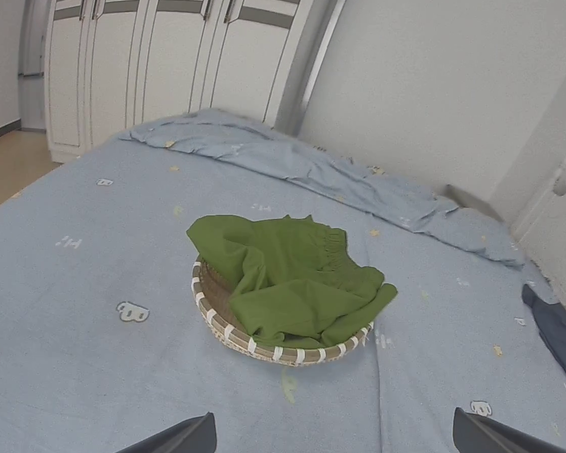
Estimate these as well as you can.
Give me the range from the camera to the surface at [513, 126]. Report lengths in centimetres.
141.5 cm
What depth does the camera see the surface at [517, 408] at in centimetres?
29.8 cm
What's the range from the camera to the surface at [546, 314] in centimetres?
58.2 cm
Please tell me the depth of the surface at [117, 343] as seen from the camera. Report lengths in centimetres.
30.6 cm
Would the surface at [414, 192] be farther from the viewpoint than the surface at [210, 235]?
yep
Where along the depth axis is the surface at [517, 268], counting from the camera in centimetres?
84.0 cm
